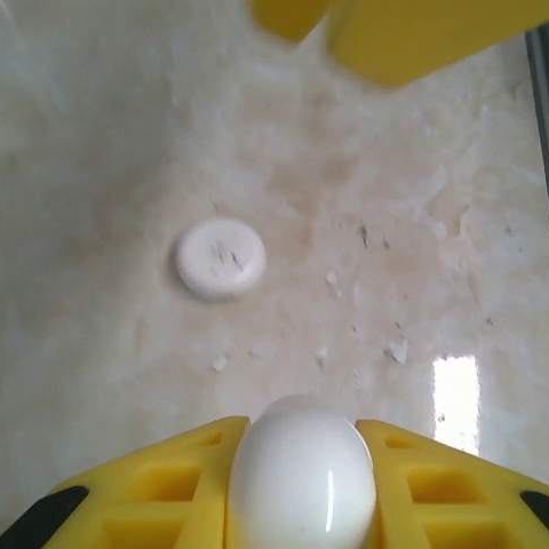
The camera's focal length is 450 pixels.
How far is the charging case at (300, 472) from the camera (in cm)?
6.1
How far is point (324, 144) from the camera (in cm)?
32.1
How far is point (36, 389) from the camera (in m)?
0.22
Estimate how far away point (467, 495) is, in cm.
6.3
